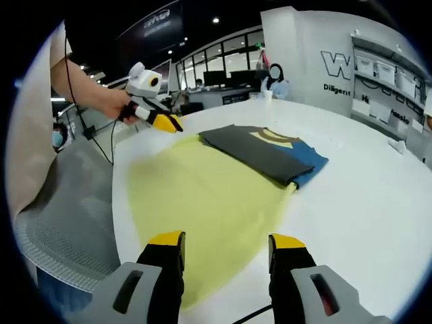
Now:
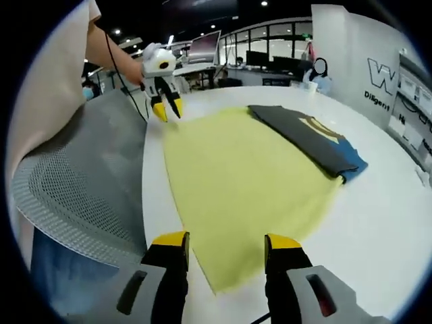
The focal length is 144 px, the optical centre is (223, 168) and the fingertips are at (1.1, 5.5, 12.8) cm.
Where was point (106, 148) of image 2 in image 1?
[83, 193]
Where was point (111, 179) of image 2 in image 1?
[90, 222]
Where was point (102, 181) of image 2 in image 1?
[84, 224]
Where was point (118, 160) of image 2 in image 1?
[95, 203]
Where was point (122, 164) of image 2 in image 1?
[98, 206]
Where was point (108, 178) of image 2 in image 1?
[88, 221]
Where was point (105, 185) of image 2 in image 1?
[87, 227]
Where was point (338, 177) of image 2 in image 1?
[289, 185]
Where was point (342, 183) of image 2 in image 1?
[295, 189]
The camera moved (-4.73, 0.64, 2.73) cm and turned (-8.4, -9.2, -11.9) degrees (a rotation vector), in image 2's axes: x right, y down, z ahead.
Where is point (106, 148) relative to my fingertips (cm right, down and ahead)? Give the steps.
In image 1: (83, 193)
Lens distortion: too large to triangulate
Depth ≈ 17.7 cm
Right of the camera ≈ -19.4 cm
Down from the camera ≈ -3.4 cm
Offset = (right, down, depth) - fingertips = (-19.4, -3.4, 17.7) - (1.1, 5.5, 12.8) = (-20.5, -8.9, 4.9) cm
Between the fingers? no
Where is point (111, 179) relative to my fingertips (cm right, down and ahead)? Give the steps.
In image 1: (90, 222)
Lens distortion: too large to triangulate
Depth ≈ 15.9 cm
Right of the camera ≈ -16.1 cm
Down from the camera ≈ 1.6 cm
Offset = (right, down, depth) - fingertips = (-16.1, 1.6, 15.9) - (1.1, 5.5, 12.8) = (-17.2, -3.9, 3.1) cm
Between the fingers? no
